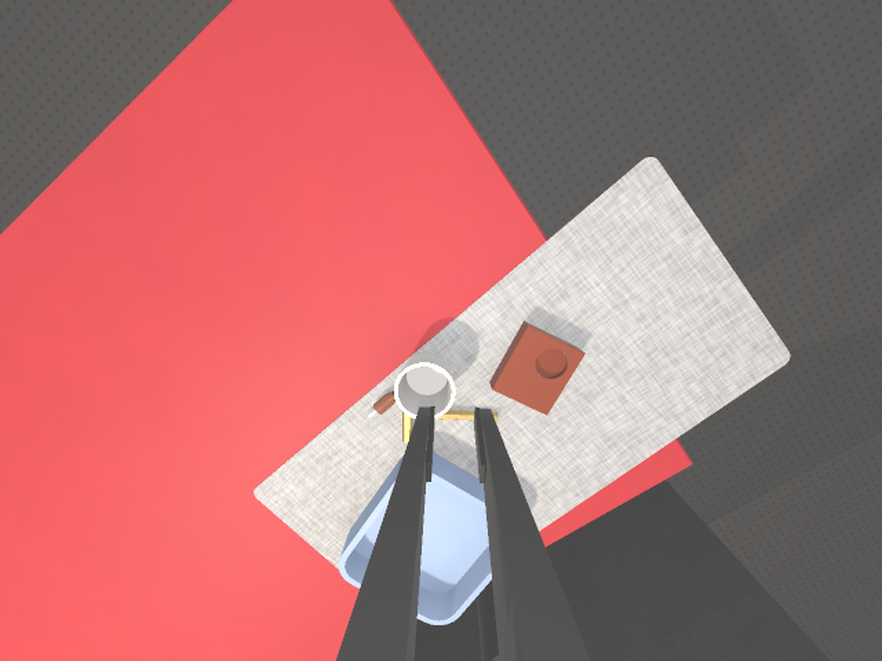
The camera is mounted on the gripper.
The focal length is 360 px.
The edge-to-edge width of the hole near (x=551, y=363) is 1.0 in.
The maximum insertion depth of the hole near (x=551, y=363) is 0.2 in.
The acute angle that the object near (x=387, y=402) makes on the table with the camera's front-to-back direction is 45°.
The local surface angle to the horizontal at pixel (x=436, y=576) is 0°.
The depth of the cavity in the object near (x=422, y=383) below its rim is 1.3 in.
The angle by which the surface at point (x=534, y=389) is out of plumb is 90°.
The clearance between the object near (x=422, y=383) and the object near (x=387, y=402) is 0.4 in.
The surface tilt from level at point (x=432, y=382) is 0°.
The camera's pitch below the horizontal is 76°.
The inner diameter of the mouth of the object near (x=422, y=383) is 1.7 in.
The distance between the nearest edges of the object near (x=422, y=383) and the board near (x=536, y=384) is 1.3 in.
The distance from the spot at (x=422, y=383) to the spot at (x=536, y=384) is 3.8 in.
